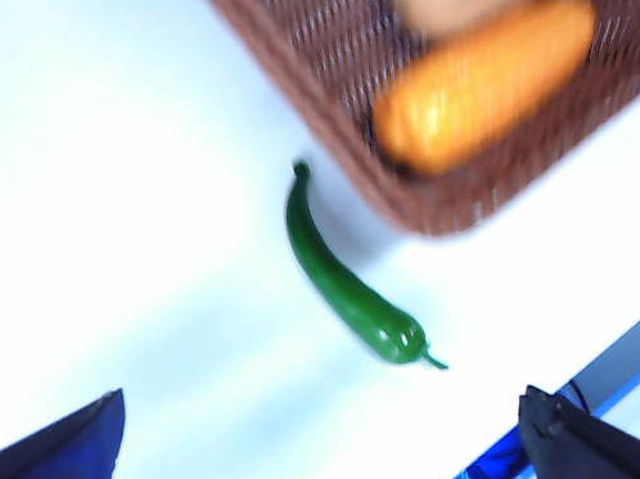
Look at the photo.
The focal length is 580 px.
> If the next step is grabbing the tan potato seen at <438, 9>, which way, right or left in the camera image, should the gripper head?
right
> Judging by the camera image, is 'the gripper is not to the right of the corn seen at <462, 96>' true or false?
true
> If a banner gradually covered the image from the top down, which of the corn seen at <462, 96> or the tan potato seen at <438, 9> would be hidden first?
the tan potato
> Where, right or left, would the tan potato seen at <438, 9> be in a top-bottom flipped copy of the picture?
right
